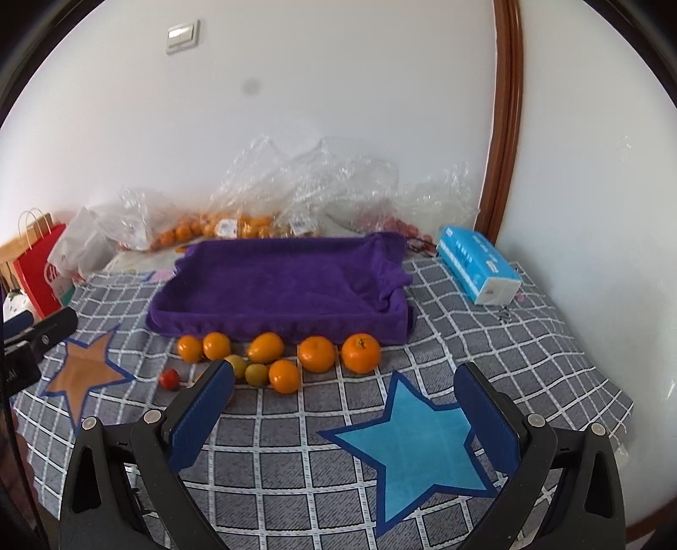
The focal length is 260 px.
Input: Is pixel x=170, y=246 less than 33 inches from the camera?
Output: yep
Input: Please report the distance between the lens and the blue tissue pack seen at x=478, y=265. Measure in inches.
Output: 14.0 inches
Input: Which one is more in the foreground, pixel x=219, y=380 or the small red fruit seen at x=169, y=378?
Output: pixel x=219, y=380
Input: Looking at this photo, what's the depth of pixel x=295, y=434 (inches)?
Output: 8.0 inches
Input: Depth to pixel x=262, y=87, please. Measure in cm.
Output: 42.4 centimetres
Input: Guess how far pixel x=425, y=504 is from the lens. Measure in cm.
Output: 15.5 centimetres
